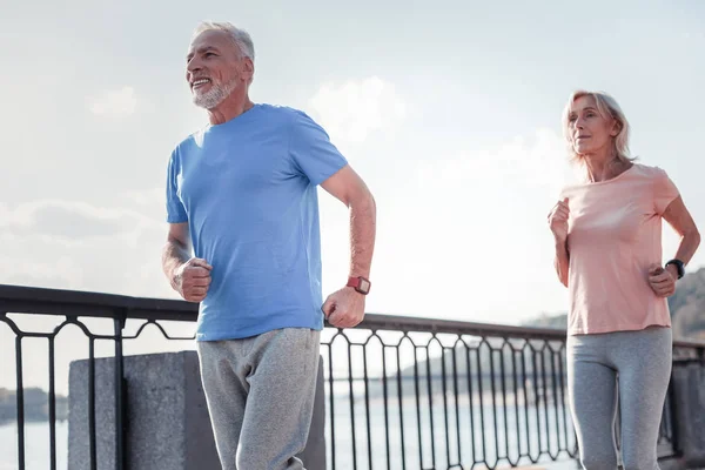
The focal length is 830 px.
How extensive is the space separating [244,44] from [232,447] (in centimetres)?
108

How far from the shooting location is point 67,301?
9.20ft

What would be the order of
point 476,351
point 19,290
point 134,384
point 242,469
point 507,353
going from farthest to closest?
point 507,353, point 476,351, point 134,384, point 19,290, point 242,469

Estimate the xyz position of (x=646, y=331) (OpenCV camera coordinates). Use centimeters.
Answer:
(102, 33, 288)

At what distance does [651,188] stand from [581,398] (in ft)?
2.65

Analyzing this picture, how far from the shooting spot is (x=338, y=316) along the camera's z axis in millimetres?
2012

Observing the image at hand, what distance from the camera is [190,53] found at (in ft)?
7.49

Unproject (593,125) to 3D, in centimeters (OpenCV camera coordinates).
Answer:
(89, -41, 309)

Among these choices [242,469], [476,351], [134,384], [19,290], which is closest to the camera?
[242,469]

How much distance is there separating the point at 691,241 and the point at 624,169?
1.35 feet

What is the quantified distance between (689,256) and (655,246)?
271 mm

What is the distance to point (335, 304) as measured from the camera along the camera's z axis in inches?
79.6

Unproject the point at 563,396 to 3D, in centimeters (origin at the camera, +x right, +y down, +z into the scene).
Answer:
(170, 130, 670)

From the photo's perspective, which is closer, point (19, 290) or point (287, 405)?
point (287, 405)

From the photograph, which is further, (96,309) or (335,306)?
(96,309)

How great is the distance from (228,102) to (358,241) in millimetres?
528

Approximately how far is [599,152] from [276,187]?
1.53 metres

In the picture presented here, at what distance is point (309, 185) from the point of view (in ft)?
7.30

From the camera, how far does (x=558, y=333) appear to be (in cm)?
611

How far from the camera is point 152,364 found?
10.2ft

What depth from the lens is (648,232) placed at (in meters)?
3.01

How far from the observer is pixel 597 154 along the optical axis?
3.13m

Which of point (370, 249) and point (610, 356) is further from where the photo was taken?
point (610, 356)
